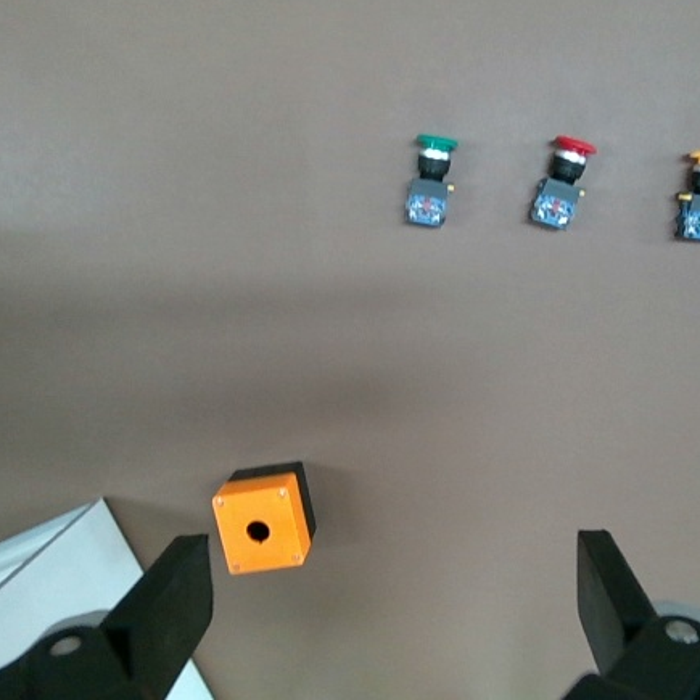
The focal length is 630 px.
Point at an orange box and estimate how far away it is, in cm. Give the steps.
Position in the image: (261, 518)
Endpoints: (255, 475), (270, 570)
Size in the image = sqrt((270 - 255)^2 + (570 - 475)^2) = 96 px
Actual size ≈ 8.8 cm
Distance = focal length * actual size / size in the image = 630 * 8.8 / 96 = 57.8 cm
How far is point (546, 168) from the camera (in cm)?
56.9
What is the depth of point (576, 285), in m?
0.588
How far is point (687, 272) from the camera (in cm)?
58.3
